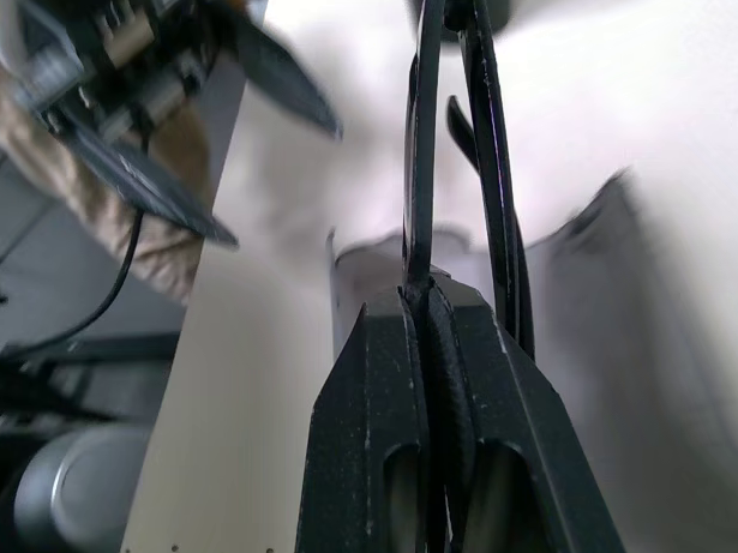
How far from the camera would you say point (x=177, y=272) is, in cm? 90.6 centimetres or so.
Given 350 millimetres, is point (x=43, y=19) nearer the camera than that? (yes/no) Yes.
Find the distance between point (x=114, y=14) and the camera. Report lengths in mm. Its depth is about 166 millimetres.
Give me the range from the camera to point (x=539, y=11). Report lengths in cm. About 27.8 centimetres from the camera.
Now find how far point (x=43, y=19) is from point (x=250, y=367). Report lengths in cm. ~14.5 centimetres
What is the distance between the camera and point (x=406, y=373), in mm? Depth: 64 millimetres.
